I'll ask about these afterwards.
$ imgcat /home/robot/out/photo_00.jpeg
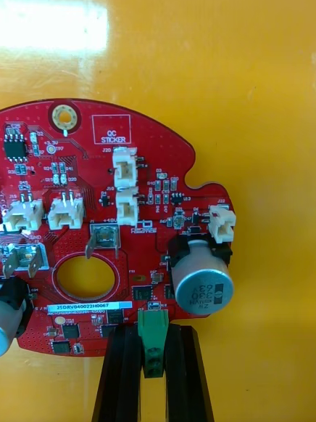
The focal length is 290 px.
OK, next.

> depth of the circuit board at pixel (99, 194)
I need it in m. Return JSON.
{"estimate_m": 0.080}
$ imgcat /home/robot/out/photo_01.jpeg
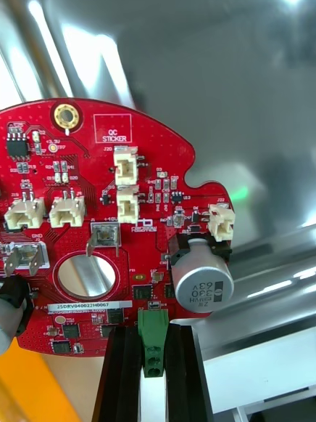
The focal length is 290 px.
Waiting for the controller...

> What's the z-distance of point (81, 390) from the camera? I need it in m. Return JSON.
{"estimate_m": 0.231}
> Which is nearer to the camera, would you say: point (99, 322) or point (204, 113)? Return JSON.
{"estimate": "point (99, 322)"}
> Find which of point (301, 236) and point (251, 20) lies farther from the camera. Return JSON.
{"estimate": "point (301, 236)"}
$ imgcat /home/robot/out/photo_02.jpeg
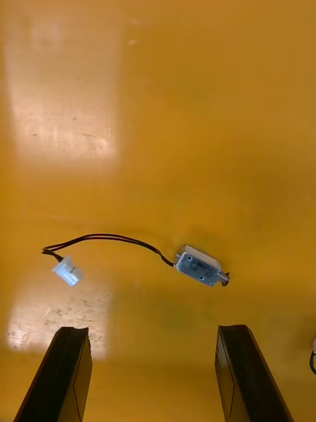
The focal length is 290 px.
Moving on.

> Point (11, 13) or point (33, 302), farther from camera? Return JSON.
{"estimate": "point (33, 302)"}
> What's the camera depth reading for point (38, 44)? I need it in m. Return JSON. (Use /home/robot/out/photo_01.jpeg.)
{"estimate_m": 0.140}
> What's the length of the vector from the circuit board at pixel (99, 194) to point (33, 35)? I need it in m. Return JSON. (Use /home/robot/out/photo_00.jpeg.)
{"estimate_m": 0.047}
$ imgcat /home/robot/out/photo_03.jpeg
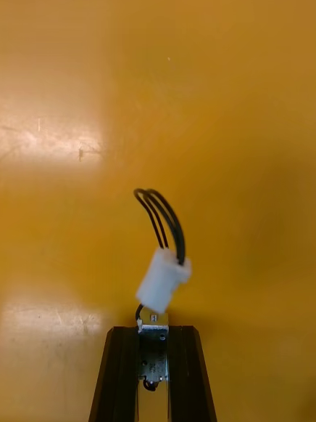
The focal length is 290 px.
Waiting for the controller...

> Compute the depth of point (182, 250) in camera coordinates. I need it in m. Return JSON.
{"estimate_m": 0.099}
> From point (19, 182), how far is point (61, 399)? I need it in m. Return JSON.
{"estimate_m": 0.089}
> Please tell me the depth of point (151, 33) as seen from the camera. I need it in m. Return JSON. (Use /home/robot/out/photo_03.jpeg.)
{"estimate_m": 0.084}
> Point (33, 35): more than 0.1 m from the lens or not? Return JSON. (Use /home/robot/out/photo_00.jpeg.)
{"estimate": false}
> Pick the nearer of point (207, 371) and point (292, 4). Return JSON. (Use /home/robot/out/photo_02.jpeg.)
{"estimate": "point (292, 4)"}
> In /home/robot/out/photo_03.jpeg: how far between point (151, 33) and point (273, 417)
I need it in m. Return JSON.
{"estimate_m": 0.148}
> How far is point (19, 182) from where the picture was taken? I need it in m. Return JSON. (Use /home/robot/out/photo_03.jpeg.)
{"estimate_m": 0.096}
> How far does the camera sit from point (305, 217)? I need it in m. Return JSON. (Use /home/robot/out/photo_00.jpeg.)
{"estimate_m": 0.097}
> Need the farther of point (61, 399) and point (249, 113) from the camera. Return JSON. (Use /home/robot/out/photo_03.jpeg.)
{"estimate": "point (61, 399)"}
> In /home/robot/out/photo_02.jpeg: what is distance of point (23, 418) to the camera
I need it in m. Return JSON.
{"estimate_m": 0.069}
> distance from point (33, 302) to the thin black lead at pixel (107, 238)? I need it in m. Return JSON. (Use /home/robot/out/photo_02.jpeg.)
{"estimate_m": 0.055}
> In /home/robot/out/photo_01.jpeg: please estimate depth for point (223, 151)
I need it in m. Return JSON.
{"estimate_m": 0.169}
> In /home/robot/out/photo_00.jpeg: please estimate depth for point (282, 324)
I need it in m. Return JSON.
{"estimate_m": 0.111}
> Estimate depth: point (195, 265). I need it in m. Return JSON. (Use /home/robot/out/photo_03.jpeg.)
{"estimate_m": 0.101}
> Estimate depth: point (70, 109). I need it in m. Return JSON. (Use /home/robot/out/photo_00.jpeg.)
{"estimate_m": 0.070}
